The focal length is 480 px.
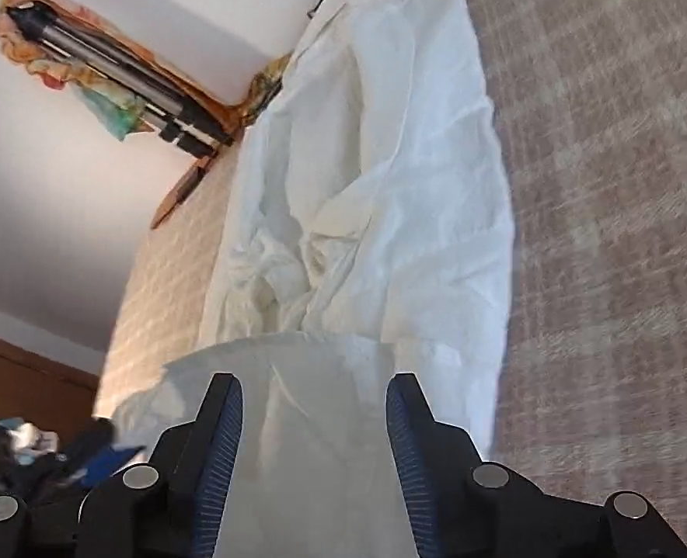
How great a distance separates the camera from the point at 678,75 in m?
0.15

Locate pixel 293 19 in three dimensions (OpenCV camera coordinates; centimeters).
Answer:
(-5.2, -28.4, 47.4)

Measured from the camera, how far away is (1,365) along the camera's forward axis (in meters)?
1.32

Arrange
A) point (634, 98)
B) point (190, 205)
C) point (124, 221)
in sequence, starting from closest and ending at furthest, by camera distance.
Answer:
point (634, 98), point (190, 205), point (124, 221)

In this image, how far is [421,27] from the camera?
280 mm

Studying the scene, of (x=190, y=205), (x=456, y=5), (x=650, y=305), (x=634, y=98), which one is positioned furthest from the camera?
(x=190, y=205)

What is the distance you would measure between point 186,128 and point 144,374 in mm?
303

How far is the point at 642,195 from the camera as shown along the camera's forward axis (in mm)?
156

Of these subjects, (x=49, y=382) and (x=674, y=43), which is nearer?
(x=674, y=43)

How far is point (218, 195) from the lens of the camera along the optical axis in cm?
50.5

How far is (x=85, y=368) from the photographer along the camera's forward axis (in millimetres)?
1482

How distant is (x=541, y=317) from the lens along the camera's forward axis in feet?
0.57

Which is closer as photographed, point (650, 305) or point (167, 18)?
point (650, 305)

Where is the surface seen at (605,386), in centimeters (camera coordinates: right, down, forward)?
(8.9, 3.7, 14.5)

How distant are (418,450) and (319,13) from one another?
0.41 metres

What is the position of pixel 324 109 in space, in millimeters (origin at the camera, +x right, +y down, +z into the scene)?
(-13, -124, 340)

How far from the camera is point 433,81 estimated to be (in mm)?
254

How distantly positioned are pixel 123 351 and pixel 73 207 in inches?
13.47

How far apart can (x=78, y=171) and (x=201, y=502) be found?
2.466ft

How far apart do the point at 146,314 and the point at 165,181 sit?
24.9 centimetres

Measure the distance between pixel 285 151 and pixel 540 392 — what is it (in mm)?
273

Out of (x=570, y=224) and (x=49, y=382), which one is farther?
(x=49, y=382)

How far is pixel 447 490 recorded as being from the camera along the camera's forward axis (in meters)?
0.08
